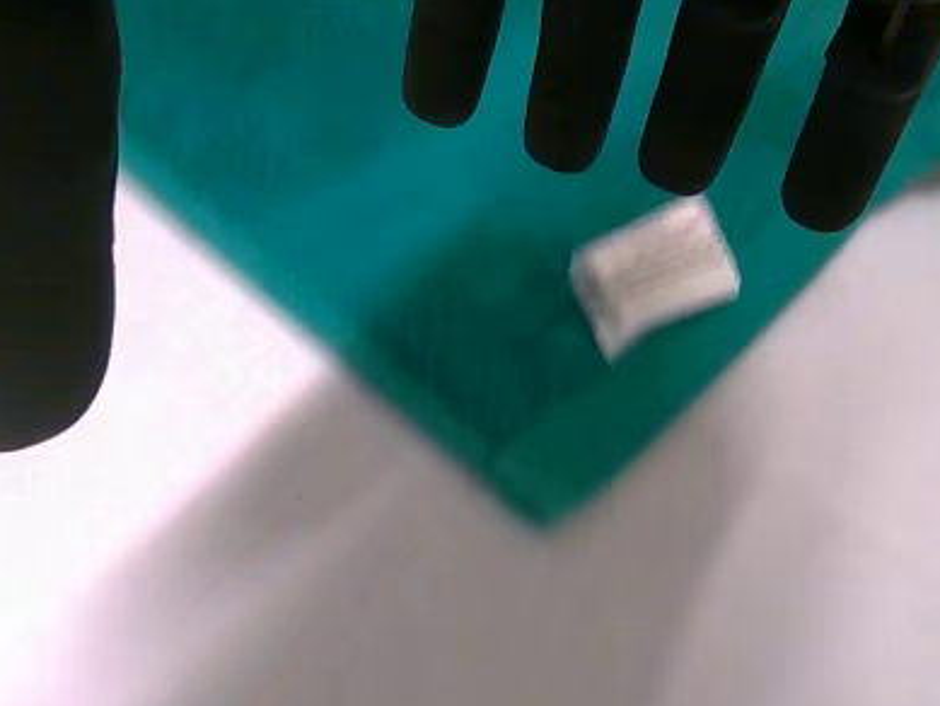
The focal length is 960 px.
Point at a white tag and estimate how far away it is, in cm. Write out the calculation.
Pixel: (658, 276)
Edges: (584, 310), (726, 239)
Span in pixels = √((726 - 584)² + (310 - 239)²) = 159 px
True span ≈ 3.9 cm
Depth = focal length · true span / span in pixels = 960 · 3.9 / 159 = 23.5 cm
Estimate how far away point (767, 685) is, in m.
0.187
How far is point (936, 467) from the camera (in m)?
0.232
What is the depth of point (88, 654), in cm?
17.5
